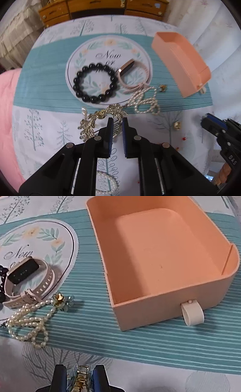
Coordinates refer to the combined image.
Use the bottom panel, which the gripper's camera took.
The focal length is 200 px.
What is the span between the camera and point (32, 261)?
0.794 feet

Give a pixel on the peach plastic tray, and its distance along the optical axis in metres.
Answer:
(138, 313), 0.170 metres

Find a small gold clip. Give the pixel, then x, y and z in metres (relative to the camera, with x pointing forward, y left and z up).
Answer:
(79, 381), at (0.170, 0.036, -0.080)

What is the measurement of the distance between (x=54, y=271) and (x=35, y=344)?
0.326 ft

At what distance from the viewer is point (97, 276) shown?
0.769ft

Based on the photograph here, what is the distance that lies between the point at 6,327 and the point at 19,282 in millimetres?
66

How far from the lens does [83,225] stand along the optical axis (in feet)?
0.957

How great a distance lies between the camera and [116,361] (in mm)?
179

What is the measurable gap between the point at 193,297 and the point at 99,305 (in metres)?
0.097

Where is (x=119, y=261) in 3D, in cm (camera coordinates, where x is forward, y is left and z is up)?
(23.8, 0.1, 3.8)

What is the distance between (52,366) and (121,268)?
132 mm

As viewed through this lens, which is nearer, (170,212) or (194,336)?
(194,336)

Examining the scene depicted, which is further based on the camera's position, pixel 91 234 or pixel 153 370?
pixel 91 234

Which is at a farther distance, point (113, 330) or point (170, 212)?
point (170, 212)

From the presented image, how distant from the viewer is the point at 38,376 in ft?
0.583

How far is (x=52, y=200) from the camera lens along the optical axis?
359 millimetres

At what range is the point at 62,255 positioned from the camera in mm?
262

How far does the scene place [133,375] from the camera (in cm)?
17.0

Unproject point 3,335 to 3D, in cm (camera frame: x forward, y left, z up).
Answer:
(20.9, 13.9, -4.8)
